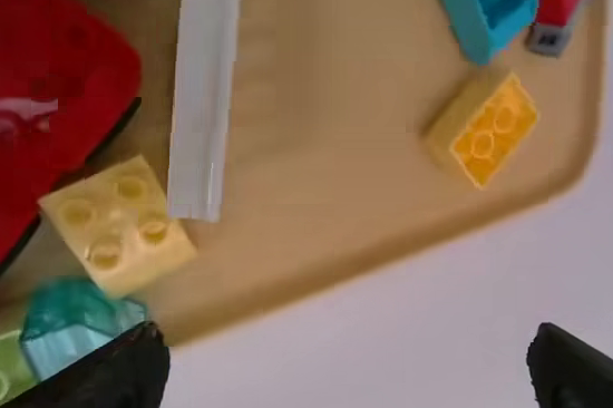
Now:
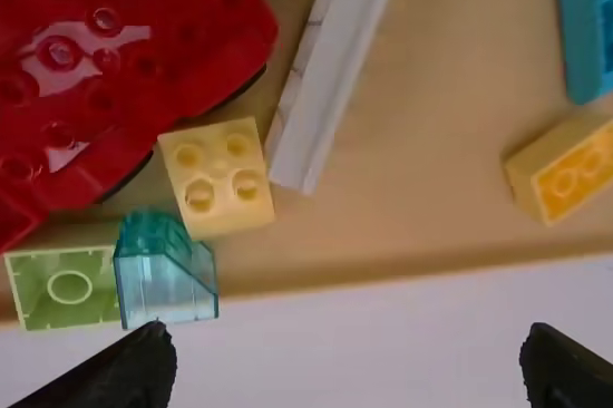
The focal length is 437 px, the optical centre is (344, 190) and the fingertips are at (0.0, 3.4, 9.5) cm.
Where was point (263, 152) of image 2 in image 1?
[164, 189]
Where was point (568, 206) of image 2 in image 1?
[495, 166]
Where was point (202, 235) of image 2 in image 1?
[123, 291]
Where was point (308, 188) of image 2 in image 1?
[213, 215]
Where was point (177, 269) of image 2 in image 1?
[99, 334]
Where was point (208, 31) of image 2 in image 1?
[62, 77]
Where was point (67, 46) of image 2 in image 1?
out of view
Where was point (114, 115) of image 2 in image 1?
out of view
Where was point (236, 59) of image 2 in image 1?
[100, 98]
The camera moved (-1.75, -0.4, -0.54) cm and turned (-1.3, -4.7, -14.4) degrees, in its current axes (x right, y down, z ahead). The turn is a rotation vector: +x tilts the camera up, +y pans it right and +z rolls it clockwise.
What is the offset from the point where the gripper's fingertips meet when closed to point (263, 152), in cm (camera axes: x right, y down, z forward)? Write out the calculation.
Match in image 1: (164, 189)
Lens distortion: small
Without the rotation = (164, 189) rotated by (1.3, 4.7, 14.4) degrees = (211, 140)
Shift in x = 211 - 263 = -52 px
Pixels from centre = 211 - 344 = -133 px
Depth = (focal length * move right - pixels from centre * move ahead) / shift = (437 * (-1.75) - (-133) * (-0.54)) / (-52) = (-764.75 - 71.82) / (-52) = -836.57 / (-52) = 16.1 cm
Right of the camera = (x - centre x) * depth / focal length = (263 - 344) * 16.1 / 437 = -3.0 cm
Down from the camera = (y - centre y) * depth / focal length = (152 - 190) * 16.1 / 437 = -1.4 cm
From the fingertips = (right, down, depth) - fingertips = (-3.0, -1.4, 16.1) - (0.0, 3.4, 9.5) = (-3.0, -4.8, 6.6) cm
If I closed now, would that point be between the fingertips? no
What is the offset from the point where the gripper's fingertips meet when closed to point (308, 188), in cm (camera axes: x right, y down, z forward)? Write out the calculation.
Match in image 1: (213, 215)
Lens distortion: small
Without the rotation = (213, 215) rotated by (1.3, 4.7, 14.4) degrees = (250, 177)
Shift in x = 250 - 308 = -58 px
Pixels from centre = 250 - 344 = -94 px
Depth = (focal length * move right - pixels from centre * move ahead) / shift = (437 * (-1.75) - (-94) * (-0.54)) / (-58) = (-764.75 - 50.76) / (-58) = -815.51 / (-58) = 14.1 cm
Right of the camera = (x - centre x) * depth / focal length = (308 - 344) * 14.1 / 437 = -1.2 cm
Down from the camera = (y - centre y) * depth / focal length = (188 - 190) * 14.1 / 437 = -0.1 cm
From the fingertips = (right, down, depth) - fingertips = (-1.2, -0.1, 14.1) - (0.0, 3.4, 9.5) = (-1.2, -3.5, 4.6) cm
If I closed now, would that point be between the fingertips? no
